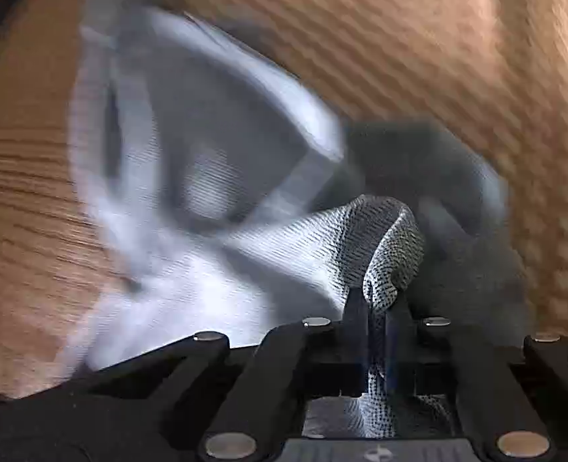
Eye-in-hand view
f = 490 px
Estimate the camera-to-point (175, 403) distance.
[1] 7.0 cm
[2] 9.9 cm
[1]
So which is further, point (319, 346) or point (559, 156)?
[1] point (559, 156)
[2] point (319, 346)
[1]
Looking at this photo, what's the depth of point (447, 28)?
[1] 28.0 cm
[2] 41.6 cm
[1]
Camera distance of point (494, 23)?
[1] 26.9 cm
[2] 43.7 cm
[1]
